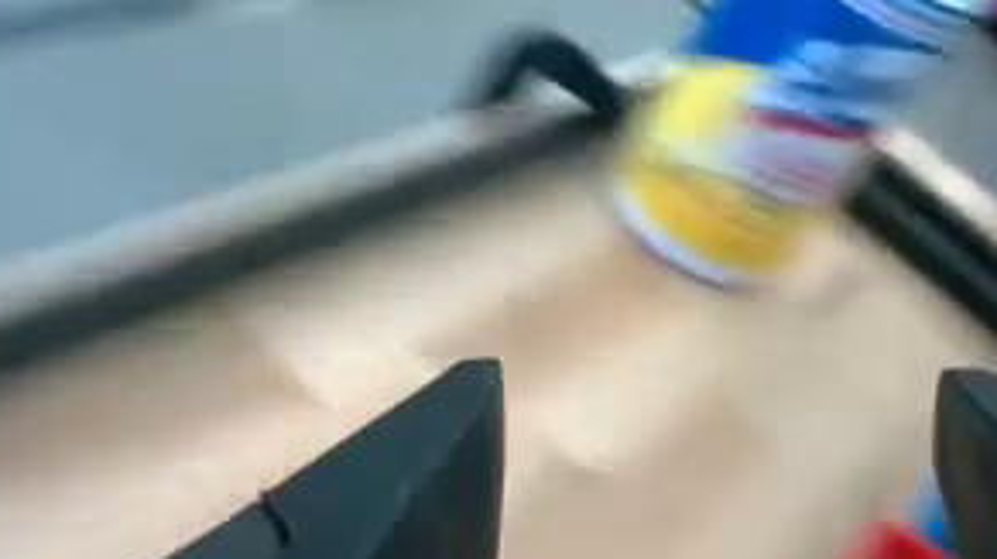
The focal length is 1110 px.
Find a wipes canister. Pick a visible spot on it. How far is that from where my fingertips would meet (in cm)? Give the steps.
Where the fingertips would meet: at (726, 411), depth ~ 11.0 cm
Wipes canister: at (803, 53), depth ~ 49.0 cm
Forward = object depth - fingertip depth = 49.0 - 11.0 = 38.0 cm
Right of the fingertips ~ 6.9 cm
Down from the fingertips ~ -9.1 cm
Straight-line distance = sqrt(forward**2 + right**2 + down**2) = sqrt(38.0**2 + 6.9**2 + (-9.1)**2) = 39.7 cm
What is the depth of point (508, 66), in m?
0.603
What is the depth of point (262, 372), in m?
0.393
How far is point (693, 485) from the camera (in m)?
0.452
